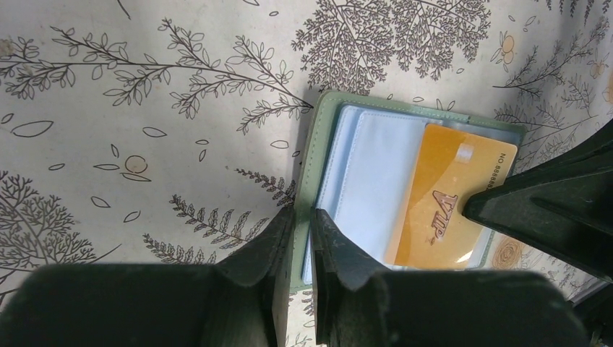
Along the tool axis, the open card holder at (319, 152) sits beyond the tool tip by 21 millimetres.
